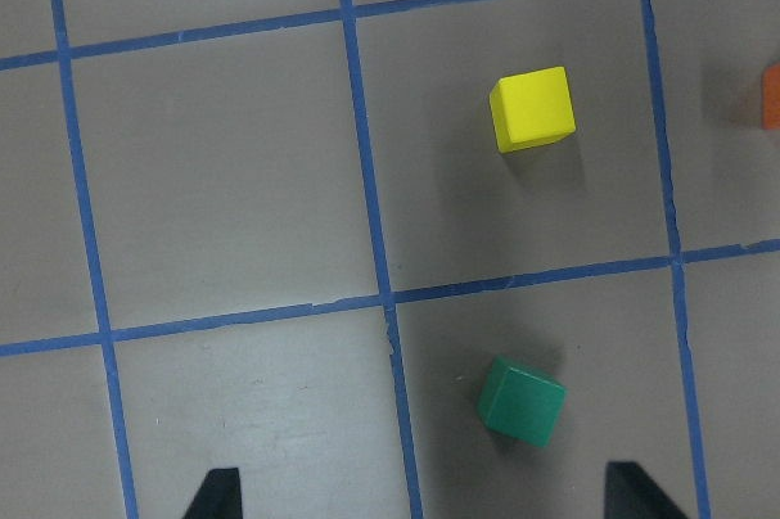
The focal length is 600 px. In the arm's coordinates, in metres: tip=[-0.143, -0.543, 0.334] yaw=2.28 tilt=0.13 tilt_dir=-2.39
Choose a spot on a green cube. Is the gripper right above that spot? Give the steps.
Green cube: at (521, 400)
Going straight down, the gripper lands at: (393, 339)
Offset right in the picture ~ 0.093 m
Offset up in the picture ~ -0.042 m
Picture right, in the arm's axes = (cos(yaw), sin(yaw)) = (cos(2.28), sin(2.28)) = (-0.651, 0.759)
Picture up, in the arm's axes = (-sin(yaw), cos(yaw)) = (-0.759, -0.651)
Move = offset right * picture right + offset up * picture up = 0.093 * (-0.651, 0.759) + (-0.042) * (-0.759, -0.651) = (-0.029, 0.098) m
Goal = tip + move = (-0.143, -0.543) + (-0.029, 0.098) = (-0.172, -0.445) m
Distance to move = sqrt((-0.029)**2 + 0.098**2) = 0.102 m
Lined up (within 0.02 m)? 0.102 >= 0.02, so no
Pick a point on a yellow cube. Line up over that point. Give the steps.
Yellow cube: at (532, 113)
Going straight down, the gripper lands at: (393, 339)
Offset right in the picture ~ 0.105 m
Offset up in the picture ~ 0.170 m
Picture right, in the arm's axes = (cos(yaw), sin(yaw)) = (cos(2.28), sin(2.28)) = (-0.651, 0.759)
Picture up, in the arm's axes = (-sin(yaw), cos(yaw)) = (-0.759, -0.651)
Move = offset right * picture right + offset up * picture up = 0.105 * (-0.651, 0.759) + 0.170 * (-0.759, -0.651) = (-0.197, -0.031) m
Goal = tip + move = (-0.143, -0.543) + (-0.197, -0.031) = (-0.340, -0.574) m
Distance to move = sqrt((-0.197)**2 + (-0.031)**2) = 0.199 m
Lined up to begin with (within 0.02 m)? 0.199 >= 0.02, so no
